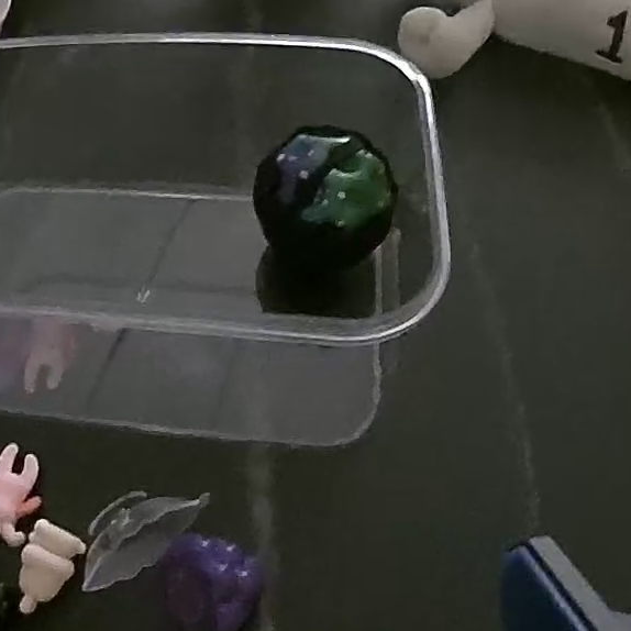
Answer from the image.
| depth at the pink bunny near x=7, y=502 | 25.1cm |
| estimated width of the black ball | 6.1cm |
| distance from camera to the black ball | 26.9cm |
